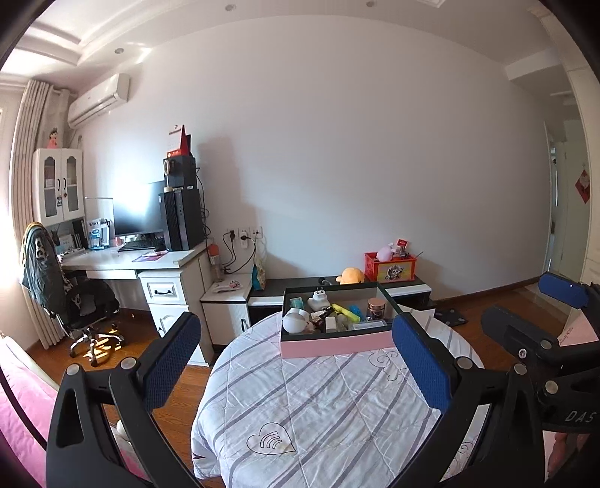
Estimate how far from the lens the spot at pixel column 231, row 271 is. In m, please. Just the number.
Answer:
1.7
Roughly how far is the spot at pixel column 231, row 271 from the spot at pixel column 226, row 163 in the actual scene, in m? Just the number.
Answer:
0.8
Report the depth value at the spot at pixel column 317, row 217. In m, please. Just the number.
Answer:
1.6
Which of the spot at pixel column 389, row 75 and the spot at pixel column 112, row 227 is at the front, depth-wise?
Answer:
spot at pixel column 389, row 75
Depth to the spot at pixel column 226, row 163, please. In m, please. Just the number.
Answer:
1.5
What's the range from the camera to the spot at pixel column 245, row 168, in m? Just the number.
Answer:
1.5
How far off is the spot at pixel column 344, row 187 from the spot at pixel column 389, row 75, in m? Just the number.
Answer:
1.0
